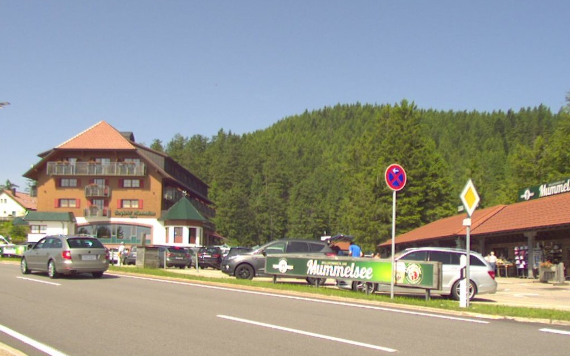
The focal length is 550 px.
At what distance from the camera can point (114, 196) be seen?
78.7 m

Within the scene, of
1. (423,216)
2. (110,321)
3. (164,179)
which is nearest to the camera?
(110,321)

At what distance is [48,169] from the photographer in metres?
78.0

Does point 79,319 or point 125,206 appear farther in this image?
point 125,206

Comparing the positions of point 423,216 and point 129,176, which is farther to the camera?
point 129,176

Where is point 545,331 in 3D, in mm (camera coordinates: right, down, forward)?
(4204, 2403, 8822)

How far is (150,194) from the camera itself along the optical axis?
78510 millimetres

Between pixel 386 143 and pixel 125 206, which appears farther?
pixel 125 206

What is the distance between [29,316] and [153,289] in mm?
5890

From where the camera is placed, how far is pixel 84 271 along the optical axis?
56.6ft

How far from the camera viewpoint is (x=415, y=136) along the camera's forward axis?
68974mm

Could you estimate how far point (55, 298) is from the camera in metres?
12.7

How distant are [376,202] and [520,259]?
1363 inches

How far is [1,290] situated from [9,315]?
547 centimetres

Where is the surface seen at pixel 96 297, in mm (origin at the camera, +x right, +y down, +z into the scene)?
(-4514, 2770, 13002)

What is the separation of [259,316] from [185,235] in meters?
67.4

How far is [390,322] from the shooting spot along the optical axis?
959 cm

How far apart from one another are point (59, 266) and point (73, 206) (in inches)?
2586

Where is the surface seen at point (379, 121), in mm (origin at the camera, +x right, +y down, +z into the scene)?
(12391, -7028, 73741)

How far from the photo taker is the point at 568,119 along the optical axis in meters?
65.2

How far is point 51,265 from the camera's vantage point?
18.1 metres

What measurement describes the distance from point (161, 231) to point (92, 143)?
51.6ft

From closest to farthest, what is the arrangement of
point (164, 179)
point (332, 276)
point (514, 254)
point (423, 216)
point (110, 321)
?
1. point (110, 321)
2. point (332, 276)
3. point (514, 254)
4. point (423, 216)
5. point (164, 179)
